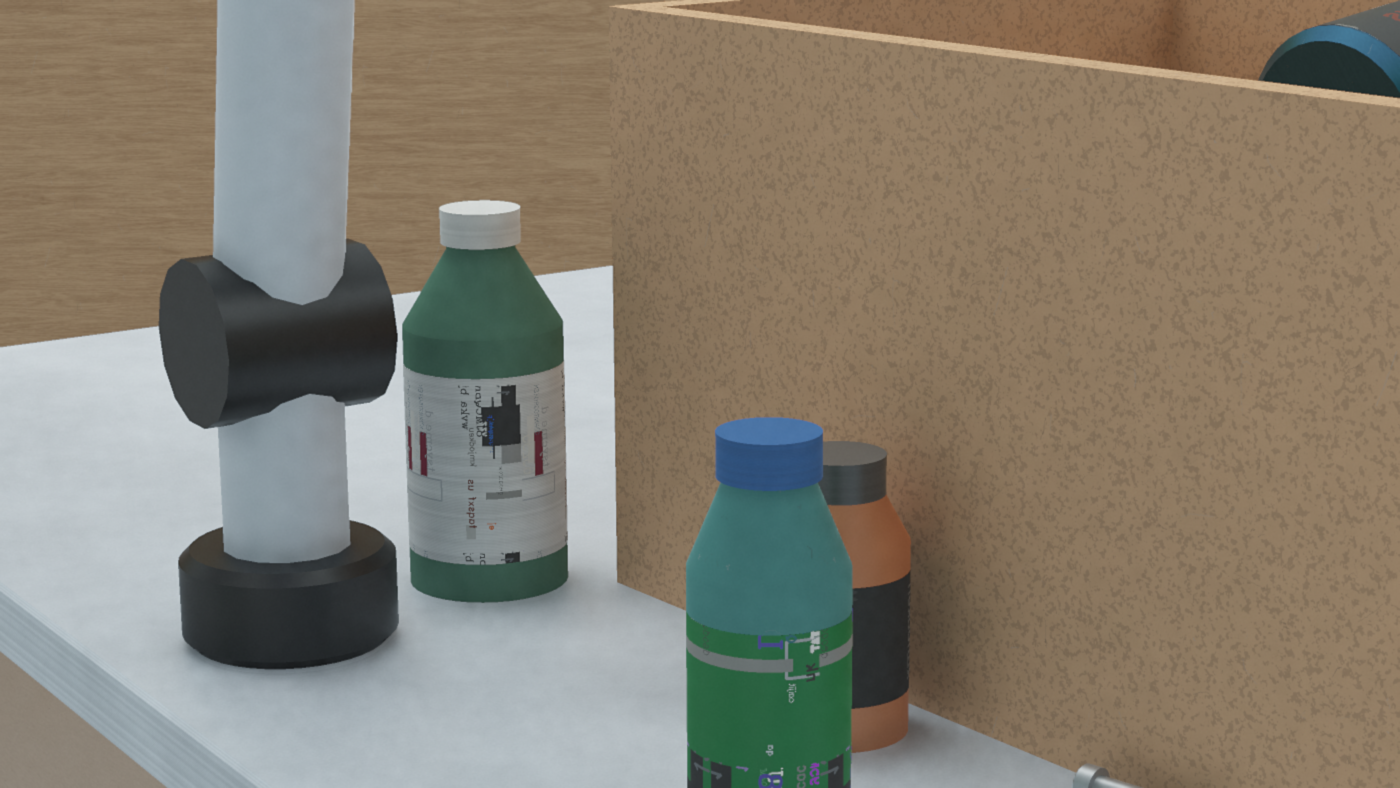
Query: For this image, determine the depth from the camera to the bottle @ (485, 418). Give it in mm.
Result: 966
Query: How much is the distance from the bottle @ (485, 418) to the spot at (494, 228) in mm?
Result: 70
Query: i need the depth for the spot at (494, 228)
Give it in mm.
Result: 966
